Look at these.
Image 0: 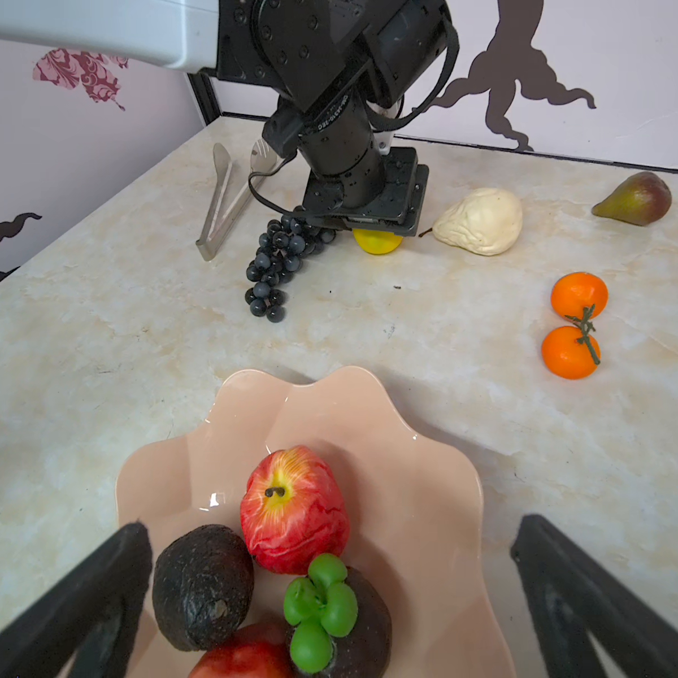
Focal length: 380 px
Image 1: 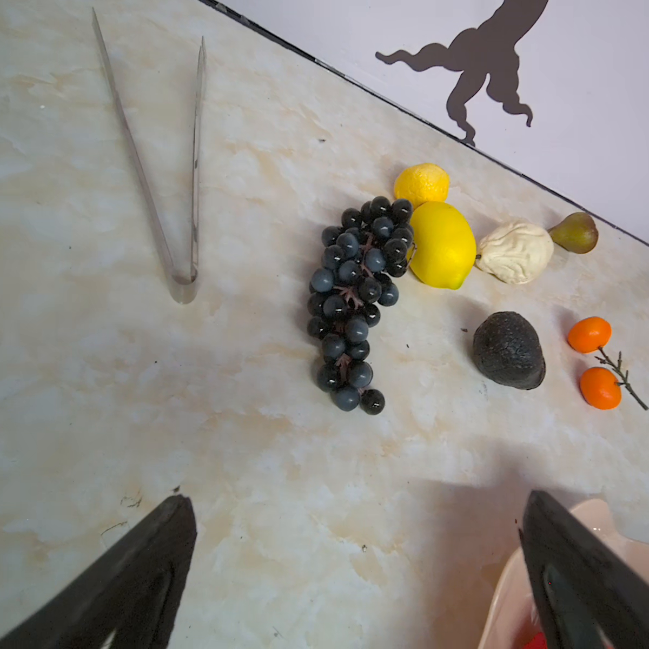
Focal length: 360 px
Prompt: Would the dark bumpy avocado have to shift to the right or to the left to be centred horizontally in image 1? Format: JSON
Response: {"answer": "left"}

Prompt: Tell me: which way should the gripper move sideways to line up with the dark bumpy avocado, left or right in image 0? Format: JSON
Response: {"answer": "left"}

